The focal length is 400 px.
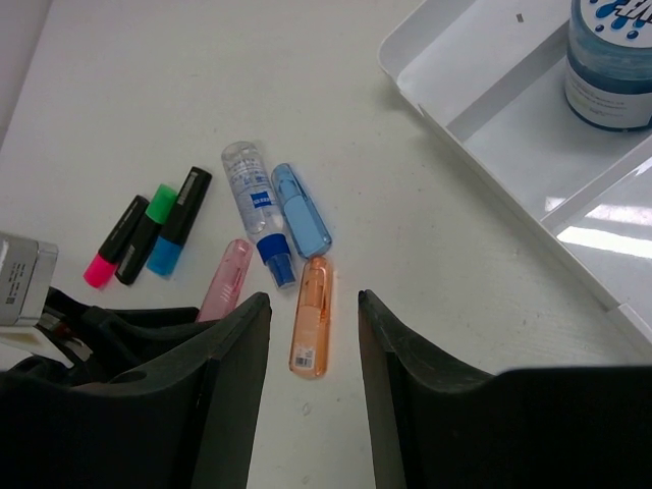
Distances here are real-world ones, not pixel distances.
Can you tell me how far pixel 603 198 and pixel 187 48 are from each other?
1.388ft

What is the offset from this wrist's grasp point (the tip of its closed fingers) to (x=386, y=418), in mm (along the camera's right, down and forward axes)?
(16, 13, -72)

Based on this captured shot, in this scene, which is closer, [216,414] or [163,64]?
[216,414]

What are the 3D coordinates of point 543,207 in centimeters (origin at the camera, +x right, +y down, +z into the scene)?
(12.7, -2.4, 23.6)

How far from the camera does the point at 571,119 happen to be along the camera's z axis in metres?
0.237

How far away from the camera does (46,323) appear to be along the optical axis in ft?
0.731

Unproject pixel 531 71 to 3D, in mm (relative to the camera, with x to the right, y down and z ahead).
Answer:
(124, -107, 242)

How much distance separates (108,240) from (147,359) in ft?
0.707

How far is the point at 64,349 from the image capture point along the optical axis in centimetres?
21.7

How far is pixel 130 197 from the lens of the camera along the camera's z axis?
0.433 metres

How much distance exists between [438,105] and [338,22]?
132 mm

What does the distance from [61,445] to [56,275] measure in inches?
20.59

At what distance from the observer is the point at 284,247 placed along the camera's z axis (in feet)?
0.987

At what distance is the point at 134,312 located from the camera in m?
0.305

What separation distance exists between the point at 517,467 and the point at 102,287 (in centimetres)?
47.0

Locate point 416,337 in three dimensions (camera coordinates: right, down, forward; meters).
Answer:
(0.021, 0.022, 0.097)

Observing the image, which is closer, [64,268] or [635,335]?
[635,335]

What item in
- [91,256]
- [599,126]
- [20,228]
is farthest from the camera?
[20,228]

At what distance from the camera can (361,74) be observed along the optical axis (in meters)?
0.322

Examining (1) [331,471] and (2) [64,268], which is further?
(2) [64,268]

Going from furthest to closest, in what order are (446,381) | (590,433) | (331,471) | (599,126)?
(331,471) → (599,126) → (446,381) → (590,433)

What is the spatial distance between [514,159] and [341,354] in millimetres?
171

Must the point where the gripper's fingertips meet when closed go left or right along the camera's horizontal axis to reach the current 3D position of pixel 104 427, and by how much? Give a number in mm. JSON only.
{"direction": "left", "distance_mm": 20}

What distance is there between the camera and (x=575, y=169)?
231 millimetres

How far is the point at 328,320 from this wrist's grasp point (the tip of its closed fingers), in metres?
0.143

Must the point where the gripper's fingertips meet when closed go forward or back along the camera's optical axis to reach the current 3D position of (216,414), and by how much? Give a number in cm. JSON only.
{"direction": "back", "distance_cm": 7.1}

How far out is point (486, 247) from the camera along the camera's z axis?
0.250 meters
